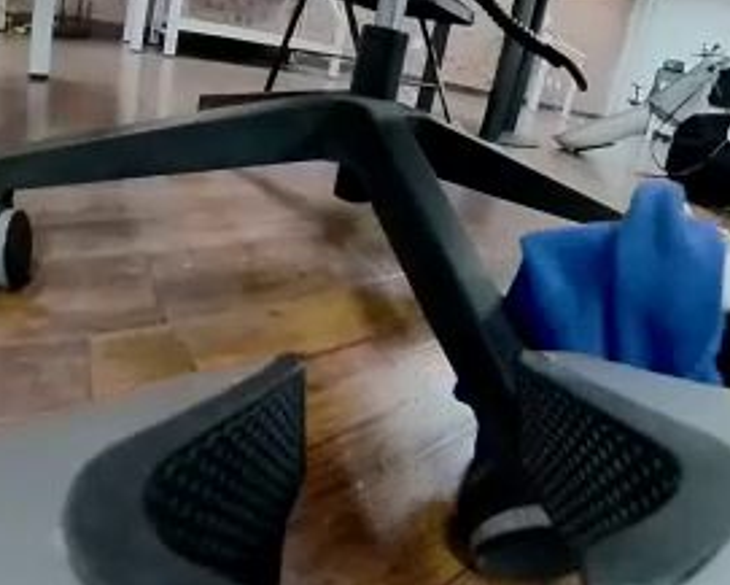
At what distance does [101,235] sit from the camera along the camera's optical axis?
370 millimetres

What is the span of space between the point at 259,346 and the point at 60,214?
0.896ft

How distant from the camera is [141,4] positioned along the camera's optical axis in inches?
60.45

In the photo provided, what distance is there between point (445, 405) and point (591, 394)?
0.23 metres

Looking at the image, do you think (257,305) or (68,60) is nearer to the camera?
(257,305)

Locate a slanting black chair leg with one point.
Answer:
(421, 235)

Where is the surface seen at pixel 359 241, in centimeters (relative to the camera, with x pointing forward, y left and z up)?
(47.8, 0.7, 5.9)

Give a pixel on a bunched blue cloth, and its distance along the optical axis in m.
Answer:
(631, 289), 0.128 m

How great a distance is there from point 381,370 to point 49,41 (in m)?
1.18

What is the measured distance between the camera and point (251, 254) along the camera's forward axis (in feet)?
1.33

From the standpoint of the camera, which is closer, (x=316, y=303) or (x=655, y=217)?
(x=655, y=217)

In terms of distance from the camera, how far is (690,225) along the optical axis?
123mm

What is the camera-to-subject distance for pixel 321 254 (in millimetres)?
435

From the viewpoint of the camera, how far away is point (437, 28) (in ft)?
4.51

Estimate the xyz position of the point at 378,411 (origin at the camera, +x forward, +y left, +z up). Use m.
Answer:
(0.279, -0.008, -0.079)

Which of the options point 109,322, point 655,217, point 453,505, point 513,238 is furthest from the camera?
point 513,238

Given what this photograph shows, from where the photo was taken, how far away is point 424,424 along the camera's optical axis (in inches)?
10.86

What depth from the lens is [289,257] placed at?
0.42m

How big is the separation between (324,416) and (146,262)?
0.21 m
